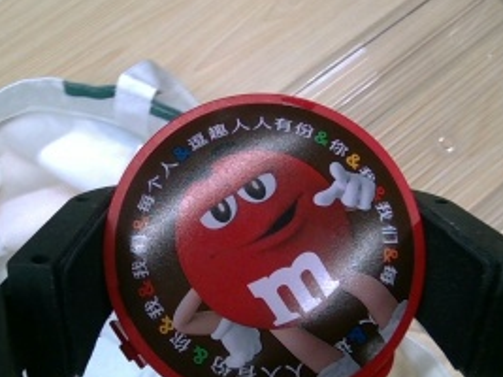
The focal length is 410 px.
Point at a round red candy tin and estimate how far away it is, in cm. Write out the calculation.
Position in the image: (264, 238)
Endpoints: (106, 254), (422, 254)
Size in the image = 422 − 106 = 316 px
True size ≈ 6.4 cm
Distance = focal length × true size ÷ size in the image = 410 × 6.4 ÷ 316 = 8.3 cm
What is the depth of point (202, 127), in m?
0.083
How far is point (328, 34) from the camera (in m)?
0.333
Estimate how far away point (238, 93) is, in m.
0.327
